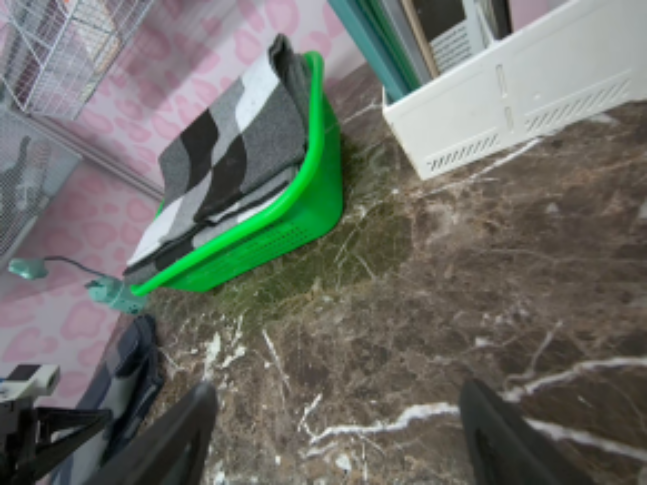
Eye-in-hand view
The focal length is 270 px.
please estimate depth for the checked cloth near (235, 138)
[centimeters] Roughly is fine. 34
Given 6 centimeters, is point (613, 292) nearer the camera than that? no
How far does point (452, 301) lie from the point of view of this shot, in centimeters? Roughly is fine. 21
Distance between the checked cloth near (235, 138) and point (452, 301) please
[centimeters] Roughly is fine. 29
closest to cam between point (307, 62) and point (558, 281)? point (558, 281)
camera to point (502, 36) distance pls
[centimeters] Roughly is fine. 18
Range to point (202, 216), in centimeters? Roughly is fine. 32
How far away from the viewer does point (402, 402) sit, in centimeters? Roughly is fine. 20
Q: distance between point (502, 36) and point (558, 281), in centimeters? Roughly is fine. 16
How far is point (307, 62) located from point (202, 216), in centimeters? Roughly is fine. 23
